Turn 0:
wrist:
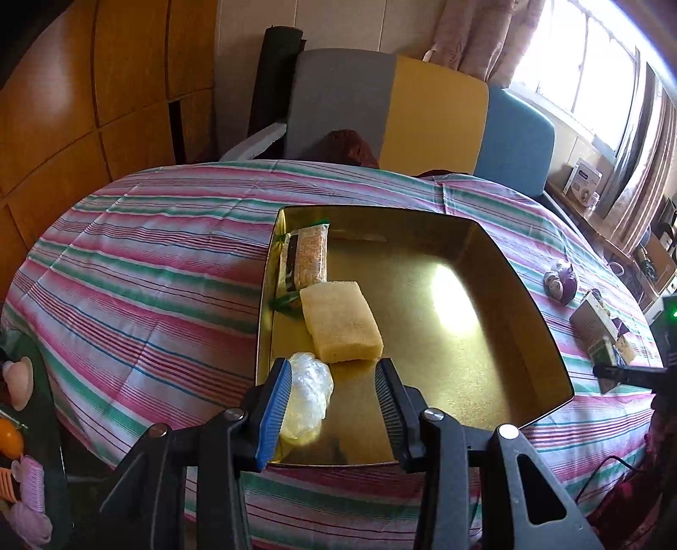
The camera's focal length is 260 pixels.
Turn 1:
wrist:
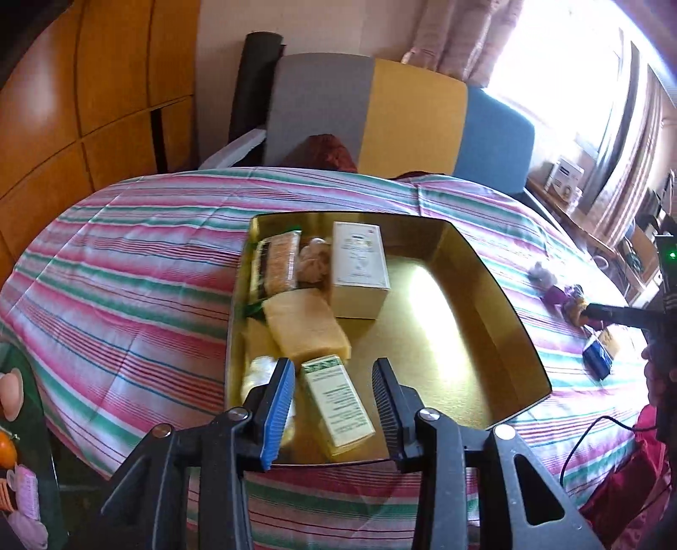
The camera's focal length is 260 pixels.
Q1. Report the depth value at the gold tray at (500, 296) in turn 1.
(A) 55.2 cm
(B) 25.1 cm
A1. B

